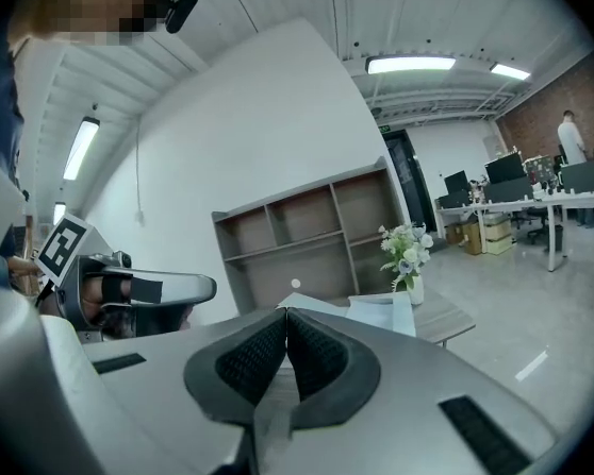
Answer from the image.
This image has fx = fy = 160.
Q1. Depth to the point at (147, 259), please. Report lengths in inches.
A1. 44.8 inches or so.

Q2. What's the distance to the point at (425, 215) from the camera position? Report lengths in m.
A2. 3.006 meters, roughly.

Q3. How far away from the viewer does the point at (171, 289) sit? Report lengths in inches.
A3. It's about 4.5 inches away.

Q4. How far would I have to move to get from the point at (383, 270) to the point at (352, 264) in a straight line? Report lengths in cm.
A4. It's about 23.0 centimeters.

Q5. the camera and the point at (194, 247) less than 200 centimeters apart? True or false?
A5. True

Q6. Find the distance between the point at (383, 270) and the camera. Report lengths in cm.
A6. Depth: 76.1 centimeters.

